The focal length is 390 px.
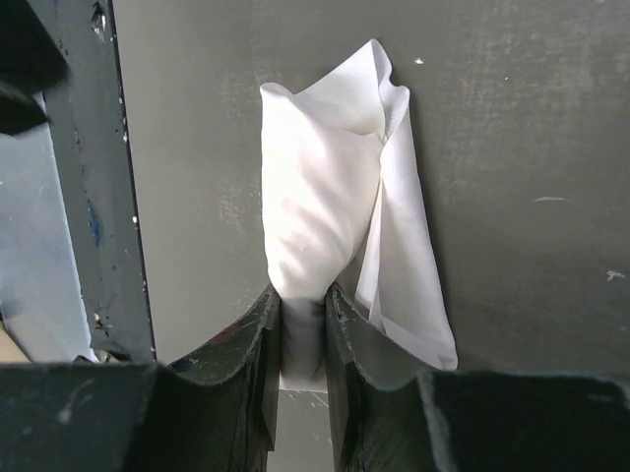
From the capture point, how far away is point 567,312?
4.12 inches

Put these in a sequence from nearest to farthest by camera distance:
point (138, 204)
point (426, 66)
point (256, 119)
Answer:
point (426, 66) → point (256, 119) → point (138, 204)

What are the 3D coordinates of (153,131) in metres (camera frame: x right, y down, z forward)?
(-0.093, -0.062, 0.221)

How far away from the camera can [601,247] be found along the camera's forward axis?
0.315 feet

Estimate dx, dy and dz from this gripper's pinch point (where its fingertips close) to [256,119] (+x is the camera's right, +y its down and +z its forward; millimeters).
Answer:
(-21, -71, 16)

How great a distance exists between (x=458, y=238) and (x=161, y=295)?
0.208 m

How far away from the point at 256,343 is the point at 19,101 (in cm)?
11.5

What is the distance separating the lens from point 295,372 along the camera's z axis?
12.9 cm

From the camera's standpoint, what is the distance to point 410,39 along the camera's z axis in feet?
0.376

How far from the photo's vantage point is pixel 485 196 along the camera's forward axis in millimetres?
111

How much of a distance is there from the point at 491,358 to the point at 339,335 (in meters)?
0.059

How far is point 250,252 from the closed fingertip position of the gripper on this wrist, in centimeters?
5.0

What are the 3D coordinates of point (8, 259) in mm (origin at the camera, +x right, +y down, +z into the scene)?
(-417, 27, 518)

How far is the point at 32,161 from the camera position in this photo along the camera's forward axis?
0.353 metres

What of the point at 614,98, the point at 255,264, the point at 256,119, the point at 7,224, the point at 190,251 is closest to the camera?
the point at 614,98

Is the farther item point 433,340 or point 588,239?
point 433,340

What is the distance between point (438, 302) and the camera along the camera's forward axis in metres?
0.123

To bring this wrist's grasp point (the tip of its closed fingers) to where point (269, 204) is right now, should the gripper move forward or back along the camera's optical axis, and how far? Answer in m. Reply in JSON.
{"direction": "back", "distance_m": 0.024}

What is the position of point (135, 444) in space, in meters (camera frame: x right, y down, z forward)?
(-0.014, 0.016, 0.030)

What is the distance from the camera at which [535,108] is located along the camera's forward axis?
9.8cm

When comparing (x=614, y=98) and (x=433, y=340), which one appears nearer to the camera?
(x=614, y=98)

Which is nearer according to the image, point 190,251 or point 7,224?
point 190,251

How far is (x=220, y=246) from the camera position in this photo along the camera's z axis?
0.203 meters

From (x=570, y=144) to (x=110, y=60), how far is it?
245 mm

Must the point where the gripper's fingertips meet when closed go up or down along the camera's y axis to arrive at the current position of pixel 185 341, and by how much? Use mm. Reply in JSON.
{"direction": "down", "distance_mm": 48}

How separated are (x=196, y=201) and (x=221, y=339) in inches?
5.25

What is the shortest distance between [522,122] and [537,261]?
38mm
